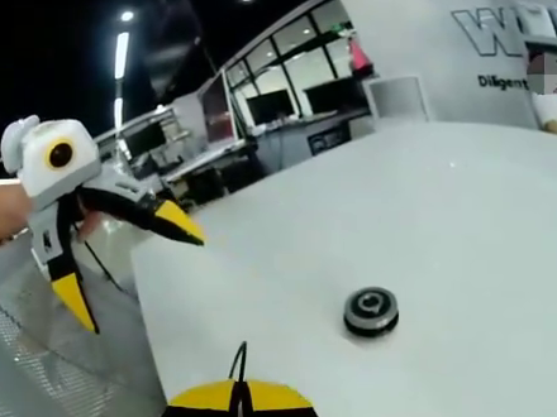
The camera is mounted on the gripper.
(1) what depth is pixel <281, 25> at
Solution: 3.43 m
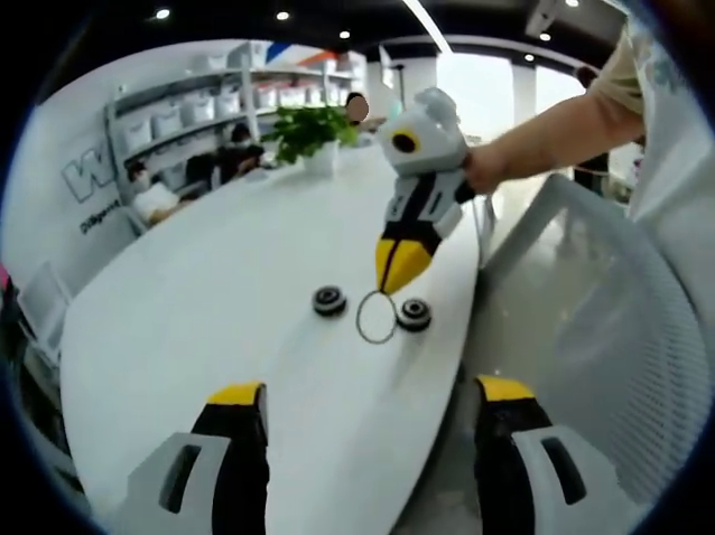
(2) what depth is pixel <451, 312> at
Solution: 0.27 m
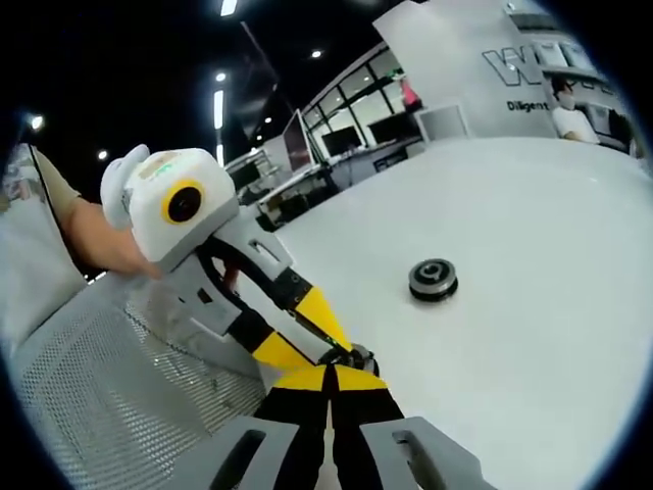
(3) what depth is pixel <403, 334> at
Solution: 0.15 m
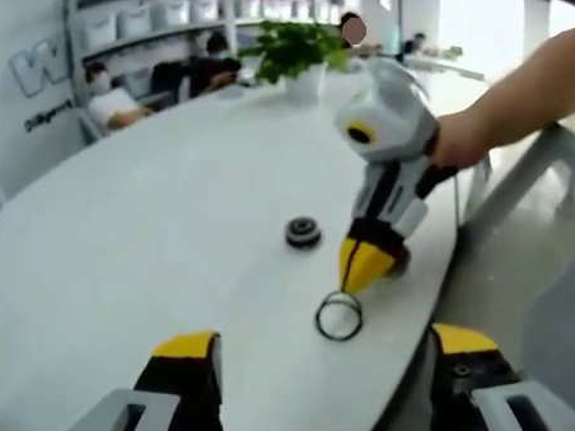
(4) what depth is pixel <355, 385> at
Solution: 0.18 m
